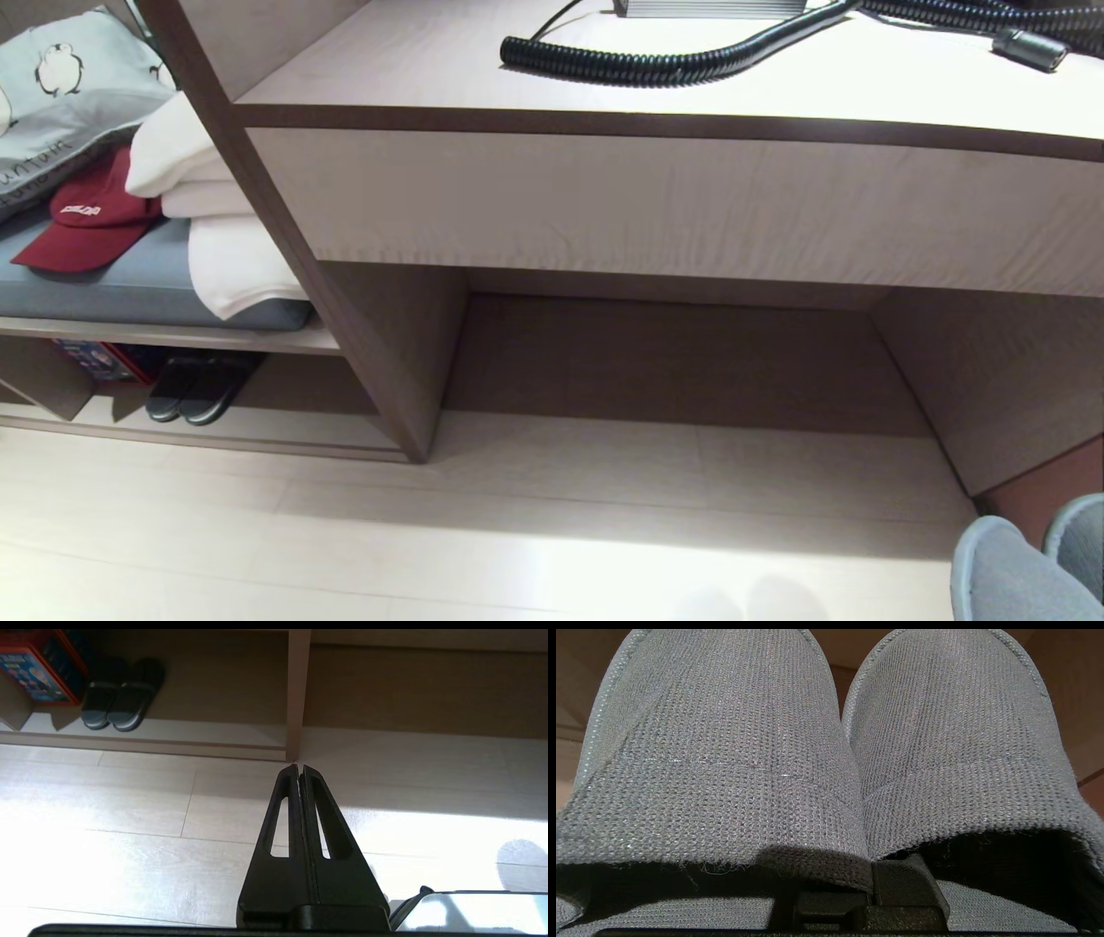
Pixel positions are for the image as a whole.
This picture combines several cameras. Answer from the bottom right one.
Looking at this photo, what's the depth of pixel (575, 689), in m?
0.639m.
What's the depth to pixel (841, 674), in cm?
93.9cm.
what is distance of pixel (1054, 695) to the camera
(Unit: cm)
71.0cm.
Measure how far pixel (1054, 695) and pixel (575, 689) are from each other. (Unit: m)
1.182m.
